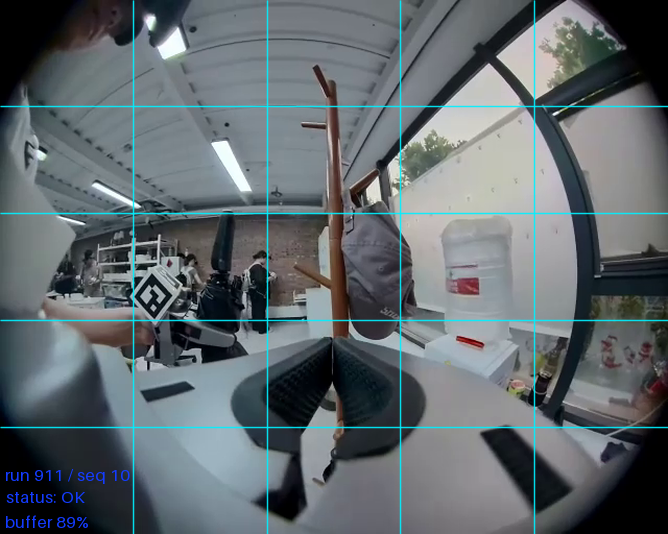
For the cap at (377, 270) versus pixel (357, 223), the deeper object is pixel (357, 223).
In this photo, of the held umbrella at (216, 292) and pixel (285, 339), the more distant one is pixel (285, 339).
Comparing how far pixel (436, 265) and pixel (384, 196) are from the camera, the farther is pixel (384, 196).
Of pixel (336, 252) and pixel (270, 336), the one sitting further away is pixel (270, 336).
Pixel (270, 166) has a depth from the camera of 2.3 m.
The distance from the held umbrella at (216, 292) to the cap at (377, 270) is 0.3 m.
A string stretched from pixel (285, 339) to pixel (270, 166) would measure 2.9 m.
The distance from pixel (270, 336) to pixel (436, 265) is 2.7 m.
